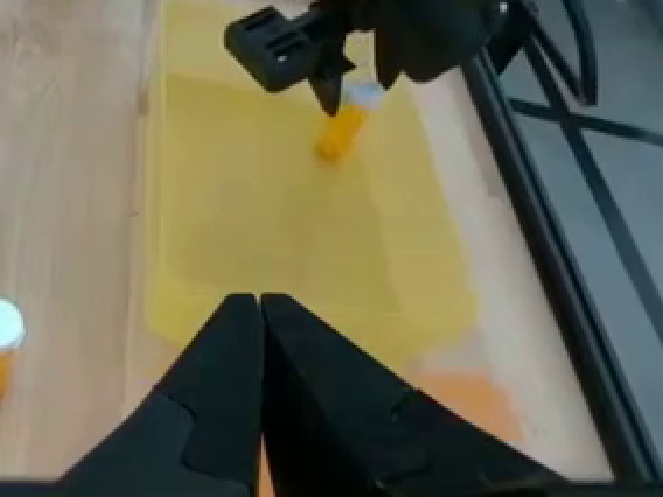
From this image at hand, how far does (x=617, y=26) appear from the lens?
2931 millimetres

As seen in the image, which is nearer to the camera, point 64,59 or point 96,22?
point 64,59

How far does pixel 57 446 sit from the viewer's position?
1.192 ft

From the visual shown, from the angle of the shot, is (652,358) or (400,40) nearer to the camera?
(400,40)

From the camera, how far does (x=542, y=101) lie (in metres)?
2.423

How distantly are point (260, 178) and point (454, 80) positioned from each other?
260 mm

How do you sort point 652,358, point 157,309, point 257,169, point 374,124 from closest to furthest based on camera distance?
point 157,309, point 257,169, point 374,124, point 652,358

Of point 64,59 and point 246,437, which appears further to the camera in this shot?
point 64,59

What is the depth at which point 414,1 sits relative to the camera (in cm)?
41.1

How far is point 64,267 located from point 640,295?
6.028ft

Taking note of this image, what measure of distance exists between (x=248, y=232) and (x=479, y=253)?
17.7 cm

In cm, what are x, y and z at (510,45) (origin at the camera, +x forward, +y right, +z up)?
(78.1, 17.1, 20.1)

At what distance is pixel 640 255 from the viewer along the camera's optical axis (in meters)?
2.131

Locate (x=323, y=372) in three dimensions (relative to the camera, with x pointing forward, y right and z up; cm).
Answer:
(8.2, -0.1, -1.3)

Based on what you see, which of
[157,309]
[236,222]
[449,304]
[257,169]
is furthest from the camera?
[257,169]

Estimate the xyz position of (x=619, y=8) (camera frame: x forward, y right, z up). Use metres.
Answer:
(3.042, 1.062, 0.910)

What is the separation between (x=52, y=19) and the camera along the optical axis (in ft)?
1.790

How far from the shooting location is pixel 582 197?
7.181 feet

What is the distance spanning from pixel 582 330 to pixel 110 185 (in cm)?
32.6

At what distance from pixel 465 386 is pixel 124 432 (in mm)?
367

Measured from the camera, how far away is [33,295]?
15.96 inches

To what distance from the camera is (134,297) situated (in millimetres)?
434

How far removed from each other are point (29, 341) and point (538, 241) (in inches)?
14.86
